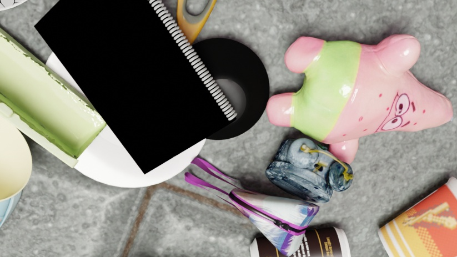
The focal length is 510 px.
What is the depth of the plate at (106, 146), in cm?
63.1
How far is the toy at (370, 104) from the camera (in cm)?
61.6
